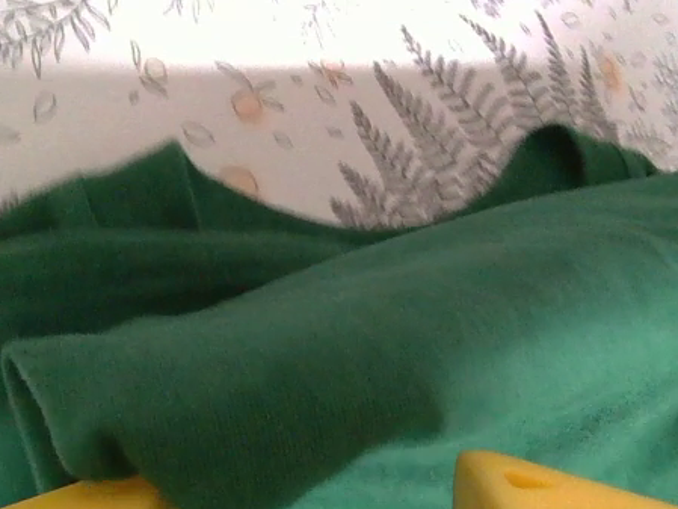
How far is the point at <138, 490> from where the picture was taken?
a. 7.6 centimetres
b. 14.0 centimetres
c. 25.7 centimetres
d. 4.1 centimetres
a.
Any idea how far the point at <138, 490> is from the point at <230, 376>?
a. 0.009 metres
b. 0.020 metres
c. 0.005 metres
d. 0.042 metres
b.
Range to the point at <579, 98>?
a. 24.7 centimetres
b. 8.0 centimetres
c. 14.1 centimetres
a.
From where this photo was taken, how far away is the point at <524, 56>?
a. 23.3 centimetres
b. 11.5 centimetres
a.
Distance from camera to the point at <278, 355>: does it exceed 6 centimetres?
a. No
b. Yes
b.
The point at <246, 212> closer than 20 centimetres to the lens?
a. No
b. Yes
b.
